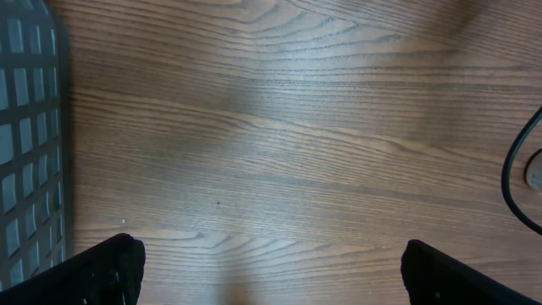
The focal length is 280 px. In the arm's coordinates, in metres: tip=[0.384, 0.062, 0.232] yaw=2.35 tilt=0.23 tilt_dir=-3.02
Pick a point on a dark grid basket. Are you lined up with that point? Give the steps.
Dark grid basket: pixel (35, 130)
Where the gripper would land: (242, 127)
Offset right in the picture: about -0.168 m
Offset up in the picture: about 0.015 m
Picture right, in the arm's axes = (cos(yaw), sin(yaw)) = (cos(2.35), sin(2.35)) = (-0.703, 0.711)
Picture up, in the arm's axes = (-sin(yaw), cos(yaw)) = (-0.711, -0.703)
Move = offset right * picture right + offset up * picture up = -0.168 * (-0.703, 0.711) + 0.015 * (-0.711, -0.703) = (0.107, -0.130) m
New position = tip + move = (0.384, 0.062) + (0.107, -0.130) = (0.491, -0.068) m
Length of the move = sqrt(0.107^2 + (-0.130)^2) = 0.168 m
Lined up (within 0.02 m)? 0.168 >= 0.02, so no
